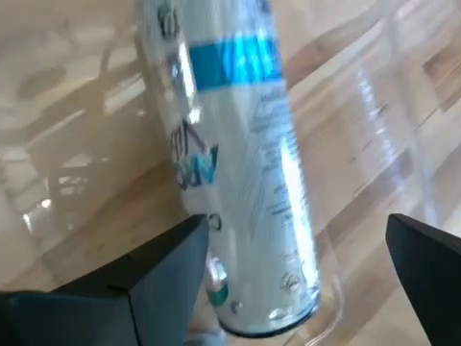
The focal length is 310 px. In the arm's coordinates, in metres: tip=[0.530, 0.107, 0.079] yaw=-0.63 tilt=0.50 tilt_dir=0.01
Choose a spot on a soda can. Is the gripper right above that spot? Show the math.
Soda can: at (238, 163)
Where the gripper would land: (285, 218)
Offset right in the image ≈ -0.018 m
Offset up in the image ≈ 0.021 m
Image right, in the arm's axes = (cos(yaw), sin(yaw)) = (cos(-0.63), sin(-0.63)) = (0.808, -0.589)
Image up, in the arm's axes = (-sin(yaw), cos(yaw)) = (0.589, 0.808)
Move = offset right × image right + offset up × image up = -0.018 × (0.808, -0.589) + 0.021 × (0.589, 0.808) = (-0.002, 0.028) m
Target = tip + move = (0.530, 0.107) + (-0.002, 0.028) = (0.528, 0.135) m
Distance to move = √((-0.002)² + 0.028²) = 0.028 m
Lined up (within 0.02 m)? 0.028 ≥ 0.02, so no
